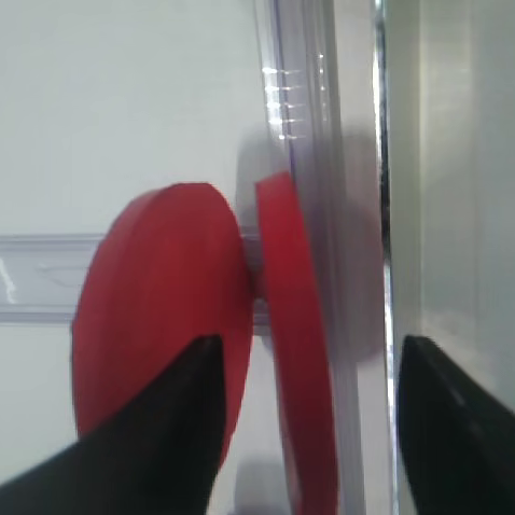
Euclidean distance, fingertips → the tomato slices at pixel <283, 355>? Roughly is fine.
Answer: Around 1 in to the tomato slices at pixel <283, 355>.
